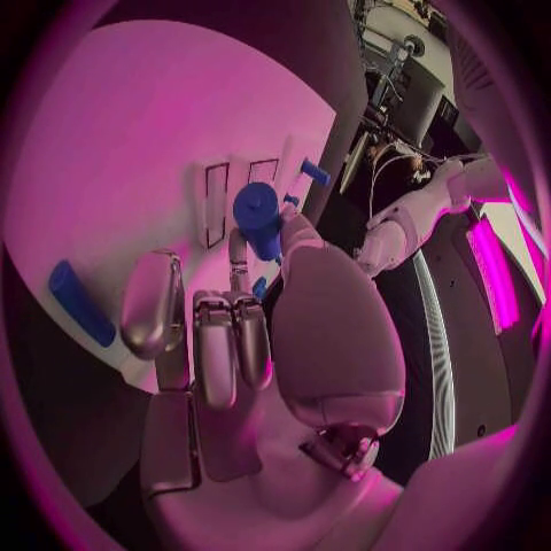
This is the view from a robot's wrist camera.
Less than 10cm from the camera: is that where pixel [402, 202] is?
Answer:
no
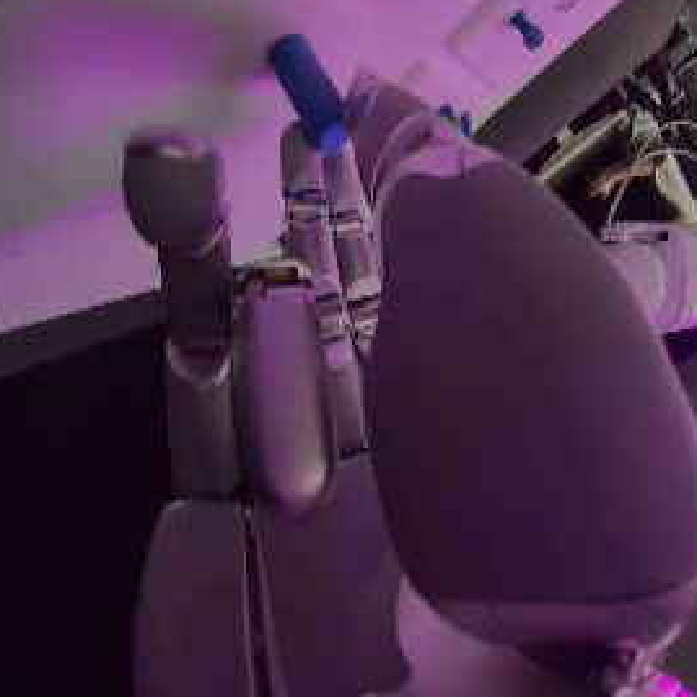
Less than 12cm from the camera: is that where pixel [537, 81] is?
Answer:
no
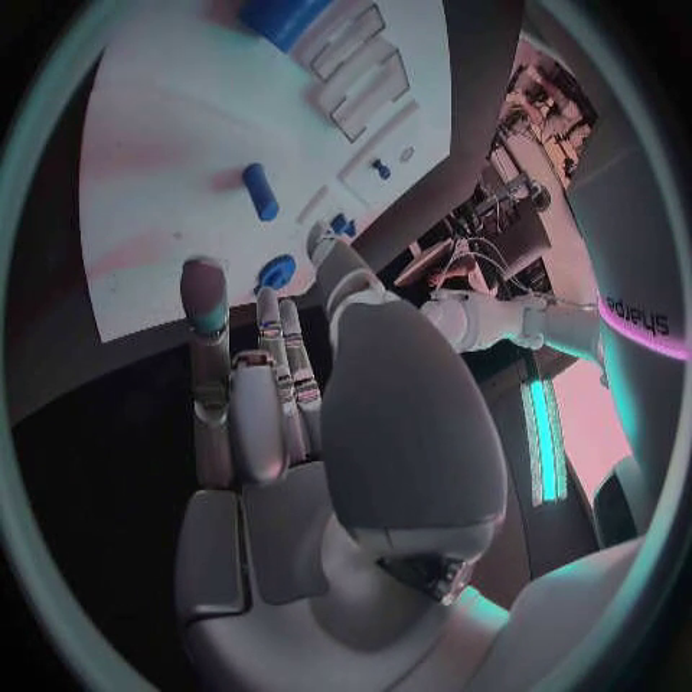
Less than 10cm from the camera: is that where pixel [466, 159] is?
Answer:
no
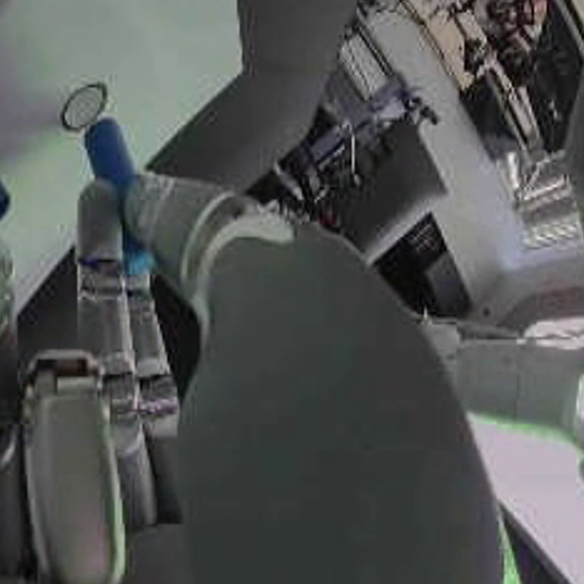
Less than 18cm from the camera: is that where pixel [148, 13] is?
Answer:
yes
